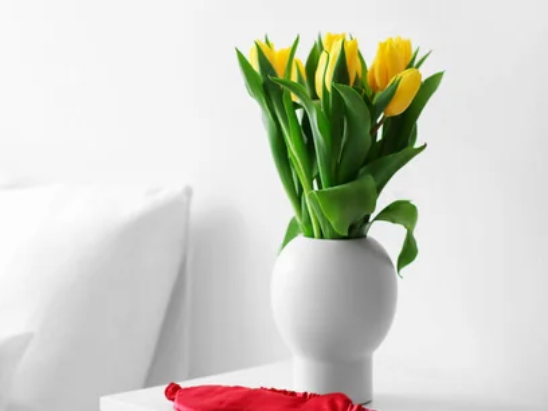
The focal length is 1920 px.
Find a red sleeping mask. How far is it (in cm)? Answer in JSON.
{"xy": [278, 410], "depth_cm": 190.5}
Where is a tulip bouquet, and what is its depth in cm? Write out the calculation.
Pixel: (341, 130)
Edges: (320, 36), (398, 270)
Size in pixels = √((398 − 320)² + (270 − 36)²) = 247 px
Actual size ≈ 24.8 cm
Depth = focal length × actual size ÷ size in pixels = 1920 × 24.8 ÷ 247 = 192.8 cm
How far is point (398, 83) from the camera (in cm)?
189.8
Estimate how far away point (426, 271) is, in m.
2.179
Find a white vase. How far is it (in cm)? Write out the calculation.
Pixel: (333, 312)
Edges: (332, 241), (335, 391)
Size in pixels = √((335 − 332)² + (391 − 241)²) = 150 px
Actual size ≈ 15.2 cm
Depth = focal length × actual size ÷ size in pixels = 1920 × 15.2 ÷ 150 = 194.6 cm
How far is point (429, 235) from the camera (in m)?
2.170
